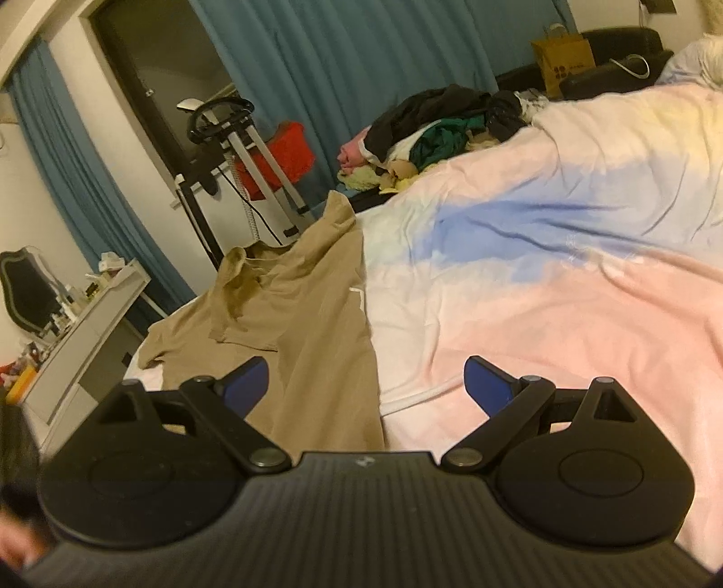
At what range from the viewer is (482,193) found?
452mm

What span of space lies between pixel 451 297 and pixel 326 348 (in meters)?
0.138

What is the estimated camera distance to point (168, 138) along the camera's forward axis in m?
1.508

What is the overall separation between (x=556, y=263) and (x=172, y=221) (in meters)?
1.866

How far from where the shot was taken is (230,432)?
65mm

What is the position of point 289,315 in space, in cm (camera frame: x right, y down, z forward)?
(-10.2, 4.2, 43.3)

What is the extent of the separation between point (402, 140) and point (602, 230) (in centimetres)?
93.6

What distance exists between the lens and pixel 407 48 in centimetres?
123.2

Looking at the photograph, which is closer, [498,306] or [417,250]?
[498,306]

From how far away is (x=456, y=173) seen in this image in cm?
53.5

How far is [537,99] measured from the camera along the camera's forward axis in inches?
44.25

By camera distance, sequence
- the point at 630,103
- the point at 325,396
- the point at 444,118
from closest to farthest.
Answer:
the point at 325,396 < the point at 630,103 < the point at 444,118

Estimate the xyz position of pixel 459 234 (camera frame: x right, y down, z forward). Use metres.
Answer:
(0.114, -0.059, 0.403)

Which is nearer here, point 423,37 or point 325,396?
point 325,396

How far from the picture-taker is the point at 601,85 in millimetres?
717

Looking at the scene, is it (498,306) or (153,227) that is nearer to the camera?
(498,306)

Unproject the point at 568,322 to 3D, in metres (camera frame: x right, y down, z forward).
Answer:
(0.158, 0.032, 0.231)

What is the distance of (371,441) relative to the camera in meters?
0.226

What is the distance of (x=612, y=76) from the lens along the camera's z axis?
695mm

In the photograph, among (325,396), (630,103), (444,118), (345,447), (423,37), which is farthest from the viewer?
(423,37)

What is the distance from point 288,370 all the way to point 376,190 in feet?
3.290

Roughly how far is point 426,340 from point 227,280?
345 mm

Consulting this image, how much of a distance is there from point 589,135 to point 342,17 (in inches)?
50.76
